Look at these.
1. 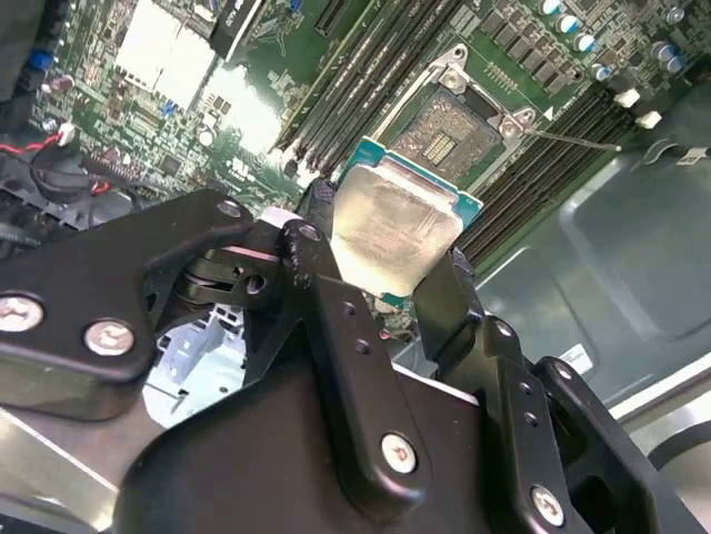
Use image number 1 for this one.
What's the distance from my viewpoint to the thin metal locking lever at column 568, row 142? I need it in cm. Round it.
approx. 27 cm
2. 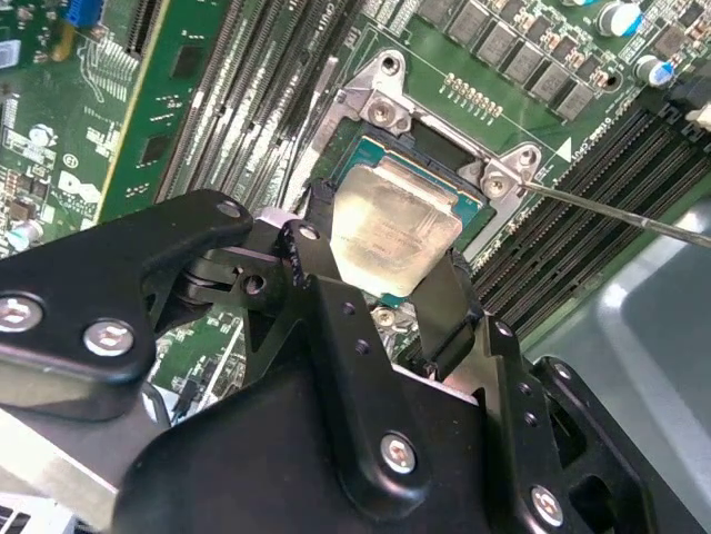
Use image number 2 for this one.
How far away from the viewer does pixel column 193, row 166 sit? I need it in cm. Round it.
approx. 16 cm
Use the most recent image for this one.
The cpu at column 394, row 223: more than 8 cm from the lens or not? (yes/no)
yes
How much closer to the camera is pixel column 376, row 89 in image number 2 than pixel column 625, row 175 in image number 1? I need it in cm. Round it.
13 cm
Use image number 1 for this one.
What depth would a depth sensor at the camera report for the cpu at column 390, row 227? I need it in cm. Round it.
approx. 14 cm
